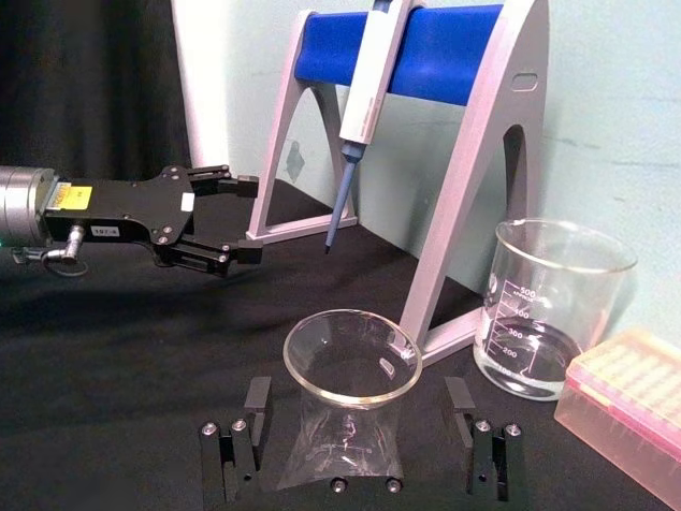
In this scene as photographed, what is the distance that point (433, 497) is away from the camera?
11.0 cm

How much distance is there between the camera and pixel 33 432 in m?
0.273

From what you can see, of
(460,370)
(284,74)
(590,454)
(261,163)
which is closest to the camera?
(590,454)

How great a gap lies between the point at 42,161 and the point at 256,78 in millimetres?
464

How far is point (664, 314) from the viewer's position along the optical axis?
31.6 centimetres

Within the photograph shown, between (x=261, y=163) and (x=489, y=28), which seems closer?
(x=489, y=28)

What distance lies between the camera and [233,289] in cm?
44.4

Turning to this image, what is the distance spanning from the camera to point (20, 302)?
40.4 cm

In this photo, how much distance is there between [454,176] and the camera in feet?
0.975

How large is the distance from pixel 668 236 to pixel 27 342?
511 millimetres

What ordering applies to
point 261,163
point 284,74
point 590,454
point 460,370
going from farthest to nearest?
1. point 261,163
2. point 284,74
3. point 460,370
4. point 590,454

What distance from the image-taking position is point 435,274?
0.313 metres

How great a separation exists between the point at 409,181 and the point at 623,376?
12.48 inches

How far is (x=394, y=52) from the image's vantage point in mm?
340

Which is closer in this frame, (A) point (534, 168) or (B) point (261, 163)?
(A) point (534, 168)

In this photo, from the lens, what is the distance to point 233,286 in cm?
44.9

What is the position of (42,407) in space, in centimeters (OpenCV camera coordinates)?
(-20.8, 10.6, 29.1)

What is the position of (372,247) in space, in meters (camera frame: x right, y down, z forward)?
(0.041, -0.011, 0.557)

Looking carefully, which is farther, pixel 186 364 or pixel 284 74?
pixel 284 74

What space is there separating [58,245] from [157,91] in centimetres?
74.0

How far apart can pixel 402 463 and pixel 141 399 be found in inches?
7.42

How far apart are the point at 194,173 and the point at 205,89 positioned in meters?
0.726

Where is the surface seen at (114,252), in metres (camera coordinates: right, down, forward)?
(-0.270, -0.003, 0.501)
